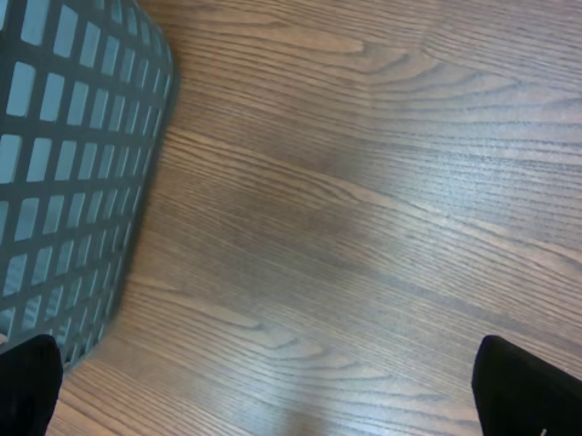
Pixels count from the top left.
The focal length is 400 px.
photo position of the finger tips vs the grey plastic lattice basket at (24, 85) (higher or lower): lower
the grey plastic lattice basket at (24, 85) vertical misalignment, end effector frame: up 0.047 metres
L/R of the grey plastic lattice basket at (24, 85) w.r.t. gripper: left
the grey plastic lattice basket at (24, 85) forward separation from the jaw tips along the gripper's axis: 0.133 metres
